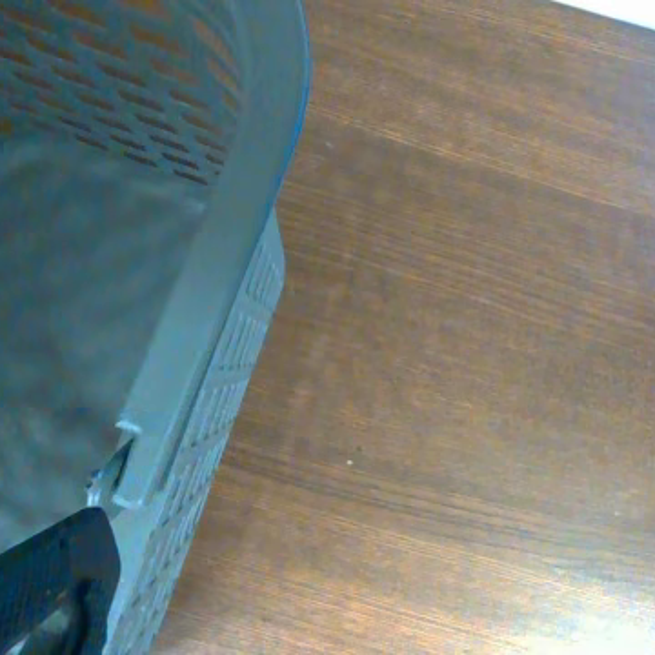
Input: Depth estimate for the grey basket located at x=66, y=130, please. (in metres)
Output: 0.395
Input: In the gripper frame, what's the up/down move from the current aim to the grey basket (metres)?
Output: 0.019 up
Input: Looking at the image, is the grey basket situated on the gripper's left or right?
Output: left
